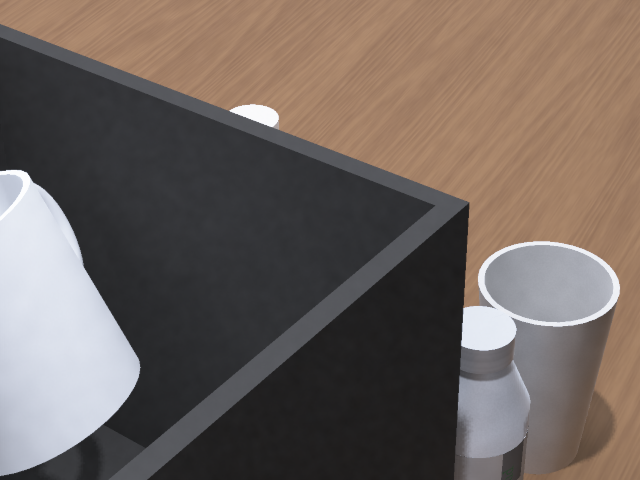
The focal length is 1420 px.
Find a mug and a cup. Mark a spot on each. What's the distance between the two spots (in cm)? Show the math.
Mug: pixel (51, 334), depth ≈ 54.2 cm
Cup: pixel (553, 347), depth ≈ 65.9 cm
Difference in the image plane ≈ 21.1 cm
Depth difference = 65.9 − 54.2 = 11.7 cm
Total distance = √(difference in the image plane² + depth difference²) = √(21.1² + 11.7²) = 24.1 cm
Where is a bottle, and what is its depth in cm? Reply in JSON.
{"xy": [490, 400], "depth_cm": 60.7}
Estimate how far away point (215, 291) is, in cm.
63.2
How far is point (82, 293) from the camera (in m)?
0.559
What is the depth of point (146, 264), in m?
0.654
